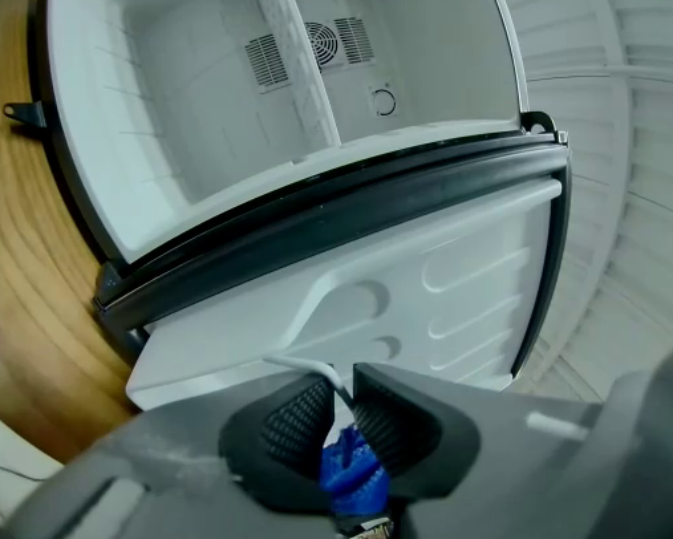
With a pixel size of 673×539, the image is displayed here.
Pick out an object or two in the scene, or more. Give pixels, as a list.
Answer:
- cloth (353, 482)

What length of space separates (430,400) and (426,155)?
127mm

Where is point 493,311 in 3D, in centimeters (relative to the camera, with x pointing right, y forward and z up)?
(17.7, 19.1, -4.9)

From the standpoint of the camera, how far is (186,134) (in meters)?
0.246

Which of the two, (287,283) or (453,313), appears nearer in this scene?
(287,283)

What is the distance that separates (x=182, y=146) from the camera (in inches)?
9.88

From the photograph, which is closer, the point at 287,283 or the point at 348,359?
the point at 287,283

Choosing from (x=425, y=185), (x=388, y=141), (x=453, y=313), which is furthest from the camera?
(x=453, y=313)

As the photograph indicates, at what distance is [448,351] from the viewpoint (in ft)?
0.675

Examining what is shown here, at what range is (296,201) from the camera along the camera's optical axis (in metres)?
0.108

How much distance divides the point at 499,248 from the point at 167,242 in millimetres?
288

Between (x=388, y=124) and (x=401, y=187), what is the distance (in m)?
0.290

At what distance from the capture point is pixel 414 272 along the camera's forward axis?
0.145m

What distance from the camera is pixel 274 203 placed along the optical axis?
0.351ft

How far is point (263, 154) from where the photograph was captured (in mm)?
294

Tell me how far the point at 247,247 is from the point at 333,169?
85mm

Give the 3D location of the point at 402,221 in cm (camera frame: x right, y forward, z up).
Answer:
(4.1, 11.7, 3.0)

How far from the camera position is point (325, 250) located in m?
0.119
